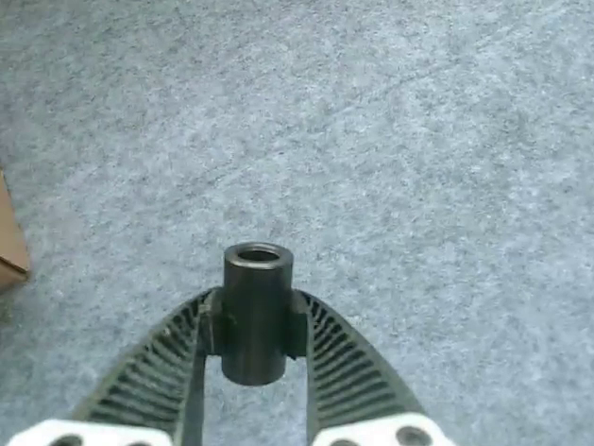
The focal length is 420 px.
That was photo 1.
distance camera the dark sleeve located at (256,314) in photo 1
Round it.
0.11 meters
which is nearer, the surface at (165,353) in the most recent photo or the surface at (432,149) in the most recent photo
the surface at (165,353) in the most recent photo
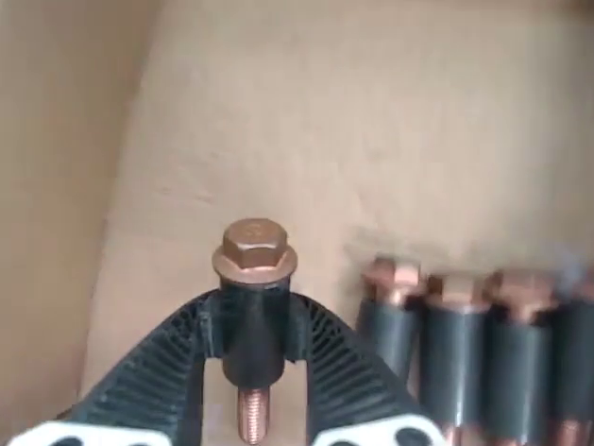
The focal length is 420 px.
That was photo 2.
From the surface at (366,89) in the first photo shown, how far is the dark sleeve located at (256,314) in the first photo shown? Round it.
0.15 meters
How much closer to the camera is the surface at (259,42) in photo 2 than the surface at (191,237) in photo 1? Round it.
0.04 meters
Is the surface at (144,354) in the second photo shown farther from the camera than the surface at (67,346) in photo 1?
no
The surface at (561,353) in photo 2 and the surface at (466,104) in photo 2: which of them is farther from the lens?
the surface at (466,104) in photo 2
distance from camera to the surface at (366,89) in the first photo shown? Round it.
0.22 meters
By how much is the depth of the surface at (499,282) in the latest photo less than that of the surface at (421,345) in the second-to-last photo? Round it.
0.03 meters
